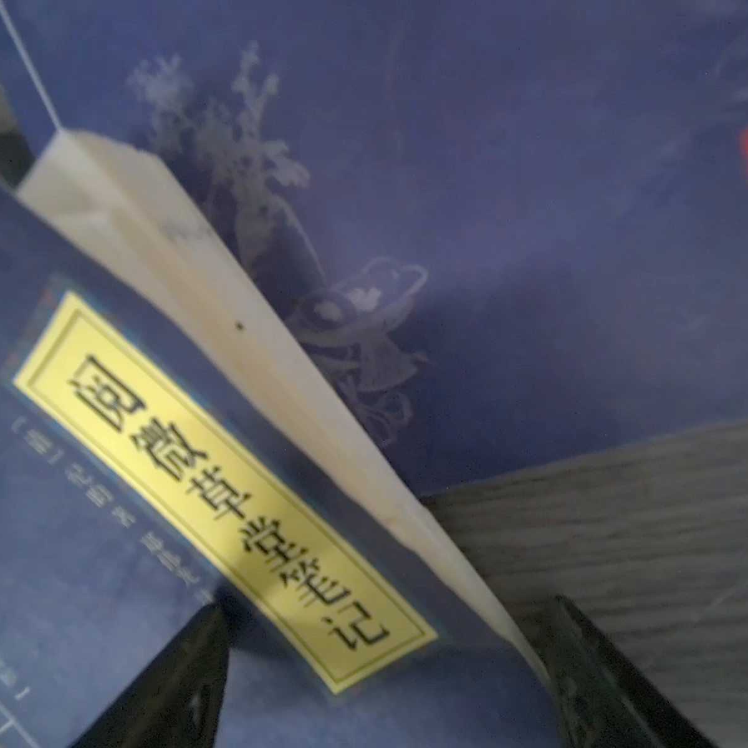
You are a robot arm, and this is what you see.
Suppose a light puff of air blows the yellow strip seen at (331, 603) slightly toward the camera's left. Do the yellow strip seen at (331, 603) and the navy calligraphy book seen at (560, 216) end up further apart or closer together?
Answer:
Further apart.
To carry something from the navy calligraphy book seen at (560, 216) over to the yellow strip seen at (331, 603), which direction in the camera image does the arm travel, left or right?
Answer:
Left.
